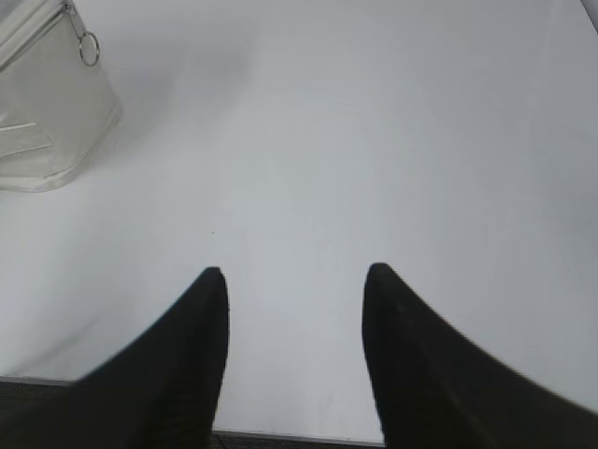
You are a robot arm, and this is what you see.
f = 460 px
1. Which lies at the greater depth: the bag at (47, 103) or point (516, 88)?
It's point (516, 88).
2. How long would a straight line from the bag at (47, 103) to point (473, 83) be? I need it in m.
roughly 0.432 metres
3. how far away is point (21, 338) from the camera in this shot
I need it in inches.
It's 14.1 inches away.
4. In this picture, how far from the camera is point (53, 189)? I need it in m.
Depth: 0.456 metres.
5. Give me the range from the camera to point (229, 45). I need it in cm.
60.0 centimetres.
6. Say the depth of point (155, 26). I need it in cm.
The depth is 64.1 centimetres.
